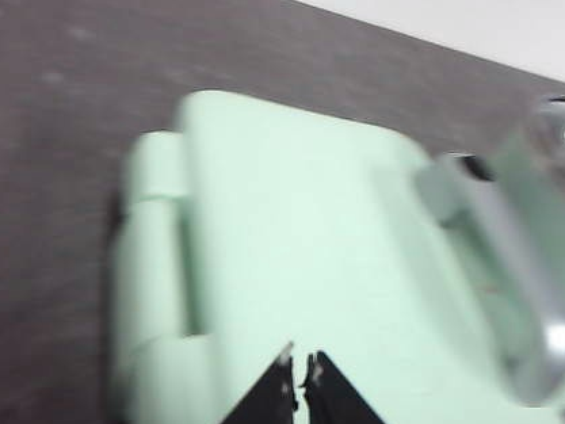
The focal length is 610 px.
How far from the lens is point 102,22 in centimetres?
52.7

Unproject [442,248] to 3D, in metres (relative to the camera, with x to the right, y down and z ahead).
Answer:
(0.086, 0.020, 0.327)

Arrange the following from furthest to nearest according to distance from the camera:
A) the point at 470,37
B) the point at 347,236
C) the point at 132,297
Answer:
the point at 470,37, the point at 347,236, the point at 132,297

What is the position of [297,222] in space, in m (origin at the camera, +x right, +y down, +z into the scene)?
(0.007, 0.005, 0.299)

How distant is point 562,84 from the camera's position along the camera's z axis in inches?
35.29

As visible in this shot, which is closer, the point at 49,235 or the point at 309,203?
the point at 309,203

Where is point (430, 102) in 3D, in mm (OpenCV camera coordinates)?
(162, -120, 673)

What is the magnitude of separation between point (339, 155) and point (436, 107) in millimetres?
349

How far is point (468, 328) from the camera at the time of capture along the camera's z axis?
0.289m

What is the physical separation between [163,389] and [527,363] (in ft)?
0.511

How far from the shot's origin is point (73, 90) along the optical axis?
44.7cm

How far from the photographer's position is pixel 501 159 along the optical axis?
0.372m

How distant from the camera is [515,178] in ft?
1.143

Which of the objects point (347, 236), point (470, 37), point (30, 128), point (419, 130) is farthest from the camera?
point (470, 37)

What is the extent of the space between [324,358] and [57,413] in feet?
0.670

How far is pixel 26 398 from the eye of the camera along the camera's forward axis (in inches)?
10.95

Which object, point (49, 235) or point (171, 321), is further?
point (49, 235)

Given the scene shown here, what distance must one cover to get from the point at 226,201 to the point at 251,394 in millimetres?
195

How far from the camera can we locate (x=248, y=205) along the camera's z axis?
0.967ft

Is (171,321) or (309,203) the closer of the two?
(171,321)

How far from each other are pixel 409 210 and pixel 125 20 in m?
0.332

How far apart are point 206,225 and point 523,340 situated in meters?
0.151

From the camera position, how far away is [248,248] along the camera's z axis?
27.4cm
